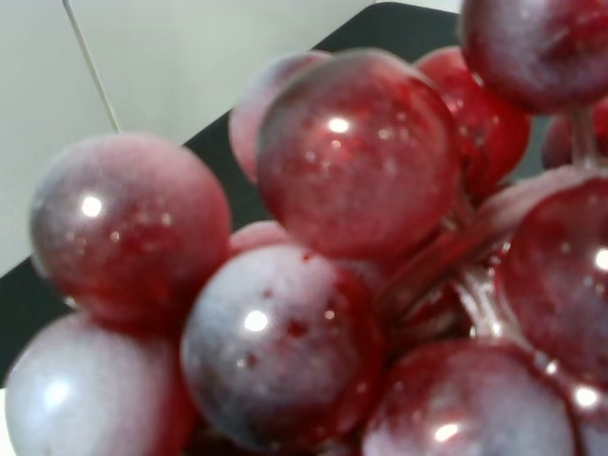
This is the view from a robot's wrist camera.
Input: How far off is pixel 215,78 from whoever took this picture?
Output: About 61.1 cm
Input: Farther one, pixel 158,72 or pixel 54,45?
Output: Pixel 158,72
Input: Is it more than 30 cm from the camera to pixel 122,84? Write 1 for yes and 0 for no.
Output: 1
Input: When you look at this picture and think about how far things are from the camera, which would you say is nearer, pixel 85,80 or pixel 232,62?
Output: Pixel 85,80
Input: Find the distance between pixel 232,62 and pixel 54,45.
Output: About 19.1 cm
